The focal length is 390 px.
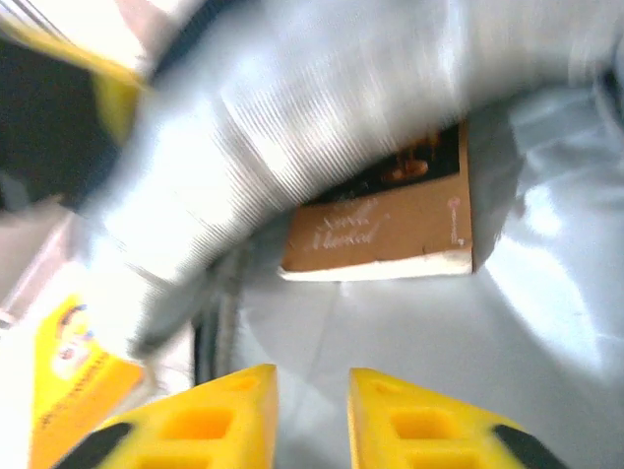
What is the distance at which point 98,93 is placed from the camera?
13.3 cm

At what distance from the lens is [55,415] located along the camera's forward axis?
38.0 centimetres

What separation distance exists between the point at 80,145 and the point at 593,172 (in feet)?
0.815

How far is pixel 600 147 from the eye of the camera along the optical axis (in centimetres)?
21.7

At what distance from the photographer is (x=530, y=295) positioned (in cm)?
20.3

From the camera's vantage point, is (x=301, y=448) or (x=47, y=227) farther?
(x=47, y=227)

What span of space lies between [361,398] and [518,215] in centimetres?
18.9

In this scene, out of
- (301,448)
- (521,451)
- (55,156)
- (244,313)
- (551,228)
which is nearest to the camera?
(521,451)

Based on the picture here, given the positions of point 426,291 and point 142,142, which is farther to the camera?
point 426,291

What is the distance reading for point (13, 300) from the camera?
0.588m

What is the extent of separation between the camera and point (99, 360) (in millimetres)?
392

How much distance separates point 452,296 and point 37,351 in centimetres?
48.2

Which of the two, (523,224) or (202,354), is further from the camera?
(202,354)

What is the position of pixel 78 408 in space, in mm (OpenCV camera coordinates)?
(-226, 168, 369)

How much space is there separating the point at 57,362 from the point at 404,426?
1.571 feet

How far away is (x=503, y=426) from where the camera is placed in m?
0.063

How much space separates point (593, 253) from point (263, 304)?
0.768ft

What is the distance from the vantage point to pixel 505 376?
0.196m

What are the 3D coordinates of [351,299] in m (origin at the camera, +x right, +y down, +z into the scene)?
(0.029, 0.047, 0.283)

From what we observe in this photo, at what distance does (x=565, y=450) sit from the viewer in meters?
0.170

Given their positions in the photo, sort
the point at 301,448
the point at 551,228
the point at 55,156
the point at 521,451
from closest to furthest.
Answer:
the point at 521,451 < the point at 55,156 < the point at 551,228 < the point at 301,448

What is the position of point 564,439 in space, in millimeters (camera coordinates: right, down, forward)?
(114, 92, 172)

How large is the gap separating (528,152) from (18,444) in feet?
1.788
